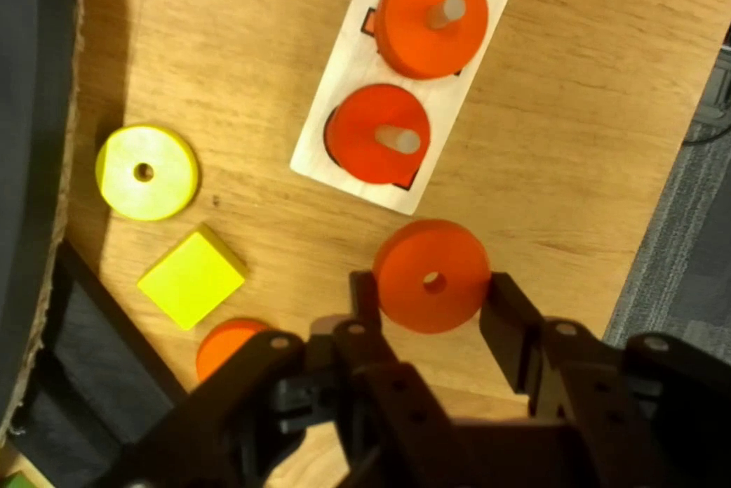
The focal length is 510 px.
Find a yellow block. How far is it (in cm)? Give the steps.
Location: (197, 276)
Edge pixels: (161, 309), (227, 248)
Apparent size = sqrt((227 - 161)^2 + (309 - 248)^2) = 90 px
Actual size: about 3.5 cm
Distance from the camera = focal length * actual size / apparent size = 510 * 3.5 / 90 = 19.8 cm
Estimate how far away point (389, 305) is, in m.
0.168
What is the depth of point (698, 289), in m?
1.292
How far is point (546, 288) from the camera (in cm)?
23.8
